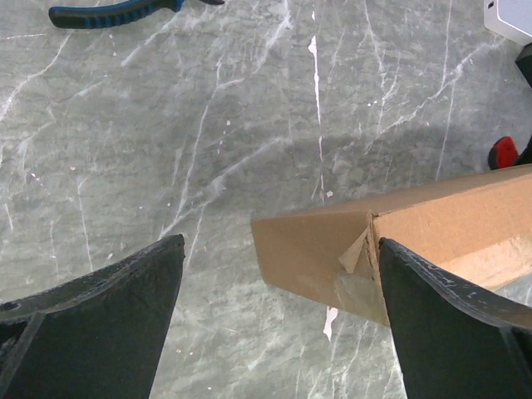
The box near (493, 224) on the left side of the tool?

no

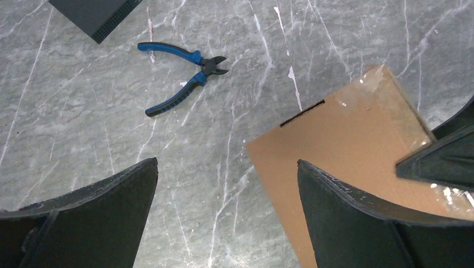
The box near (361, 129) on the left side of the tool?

no

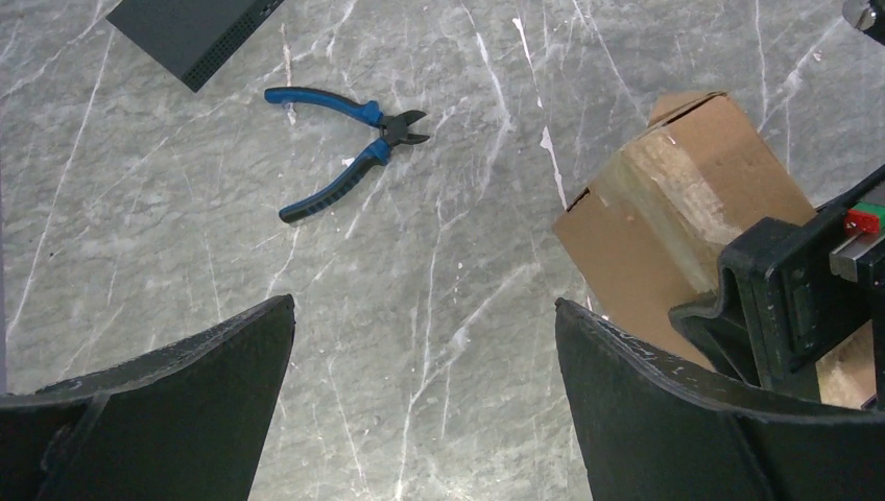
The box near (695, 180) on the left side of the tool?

no

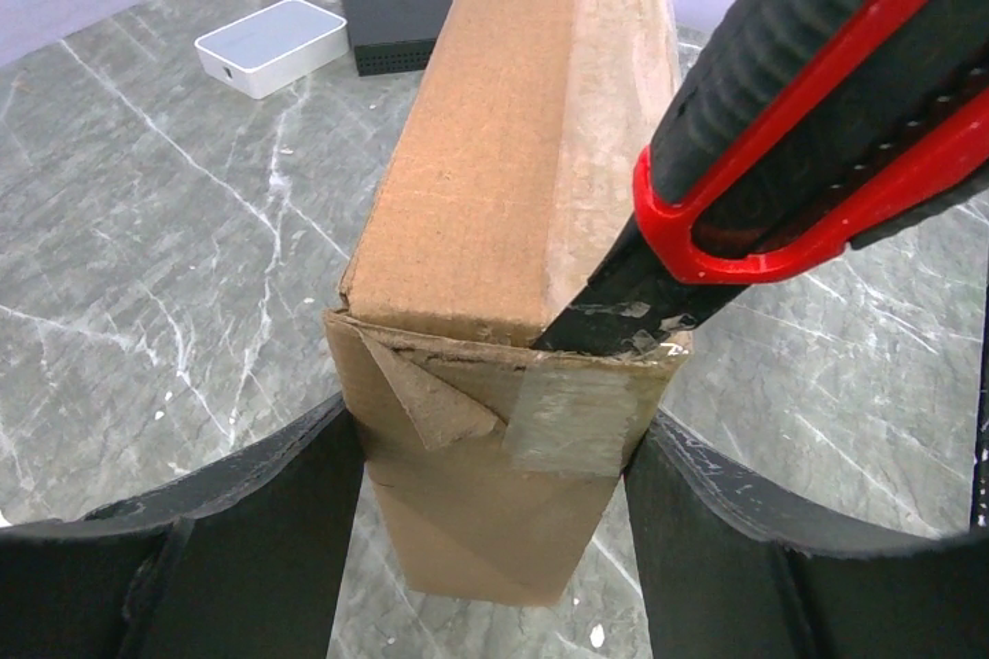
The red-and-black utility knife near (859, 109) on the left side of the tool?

no

